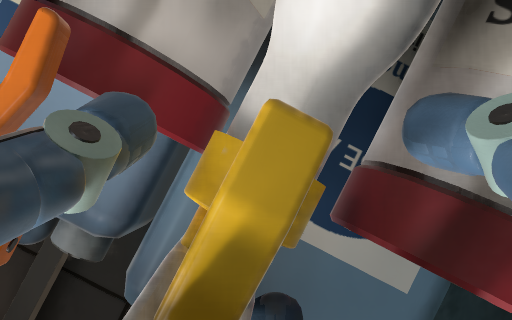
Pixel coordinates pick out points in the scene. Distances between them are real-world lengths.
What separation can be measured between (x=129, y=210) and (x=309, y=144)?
0.841 feet

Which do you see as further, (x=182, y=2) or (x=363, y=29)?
(x=182, y=2)

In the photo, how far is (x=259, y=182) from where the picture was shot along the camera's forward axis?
8.1cm

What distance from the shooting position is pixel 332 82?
11.6cm

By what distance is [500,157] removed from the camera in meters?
0.092

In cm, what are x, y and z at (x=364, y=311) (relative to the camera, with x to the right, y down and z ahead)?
(6.9, 9.6, 30.4)

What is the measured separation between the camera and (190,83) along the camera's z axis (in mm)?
188

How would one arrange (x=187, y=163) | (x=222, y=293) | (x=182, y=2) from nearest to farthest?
(x=222, y=293), (x=182, y=2), (x=187, y=163)

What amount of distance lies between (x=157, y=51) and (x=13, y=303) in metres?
0.691

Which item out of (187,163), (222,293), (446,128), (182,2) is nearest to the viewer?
(222,293)

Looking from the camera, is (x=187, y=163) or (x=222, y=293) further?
(x=187, y=163)

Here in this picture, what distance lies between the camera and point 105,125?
0.106m

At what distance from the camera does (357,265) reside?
0.999 ft

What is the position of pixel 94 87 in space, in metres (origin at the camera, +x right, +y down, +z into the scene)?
(-0.059, -0.026, 0.174)

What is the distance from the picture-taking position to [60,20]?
122mm

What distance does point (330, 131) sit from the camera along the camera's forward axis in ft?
0.278

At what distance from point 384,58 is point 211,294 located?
0.072 meters

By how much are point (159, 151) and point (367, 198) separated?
0.613 feet

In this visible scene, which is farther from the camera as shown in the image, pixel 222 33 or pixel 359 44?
pixel 222 33

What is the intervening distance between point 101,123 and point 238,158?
0.040 m

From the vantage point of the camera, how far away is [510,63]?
0.149 m

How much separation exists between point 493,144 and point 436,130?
16mm

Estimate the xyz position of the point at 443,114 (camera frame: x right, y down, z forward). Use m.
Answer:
(0.042, -0.010, 0.108)
